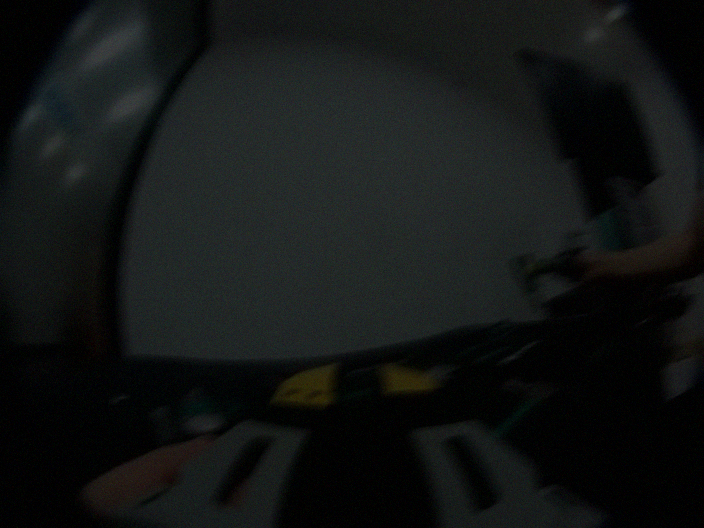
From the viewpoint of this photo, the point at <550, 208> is 1.246 m away.
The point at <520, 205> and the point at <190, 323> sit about 1.572 m from each other.
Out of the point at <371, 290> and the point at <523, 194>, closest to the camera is the point at <371, 290>.
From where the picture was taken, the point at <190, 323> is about 0.499 m away.
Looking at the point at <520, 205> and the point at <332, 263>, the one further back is the point at <520, 205>.
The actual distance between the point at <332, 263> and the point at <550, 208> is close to 1.659 m.
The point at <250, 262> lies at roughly 0.588 m from the camera.
